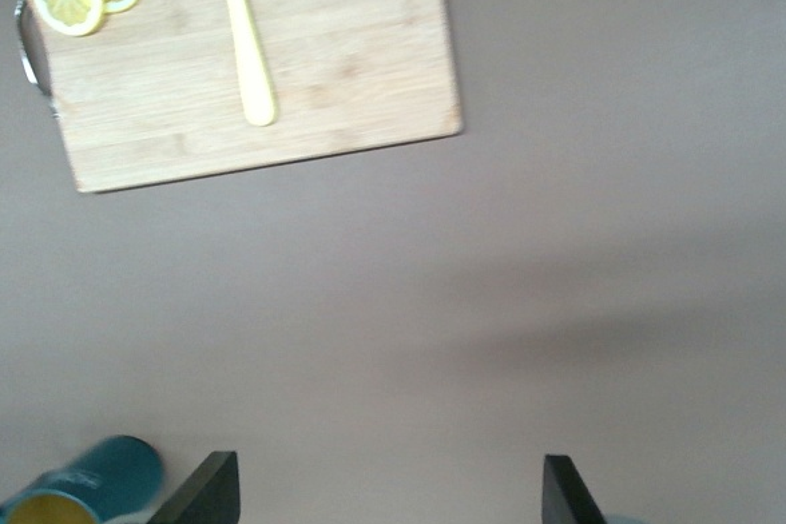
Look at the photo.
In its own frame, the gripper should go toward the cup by 260 mm to the left and 145 mm down.
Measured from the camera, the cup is 441 mm away.
